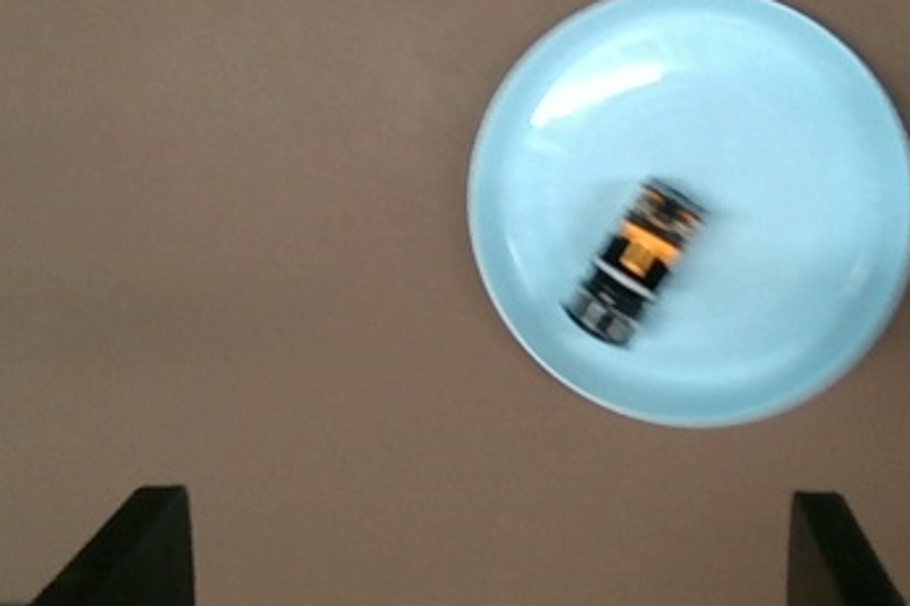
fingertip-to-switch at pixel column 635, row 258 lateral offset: Right 4.3 centimetres.
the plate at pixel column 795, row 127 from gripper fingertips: 29.6 centimetres.
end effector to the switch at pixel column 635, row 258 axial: 25.0 centimetres.
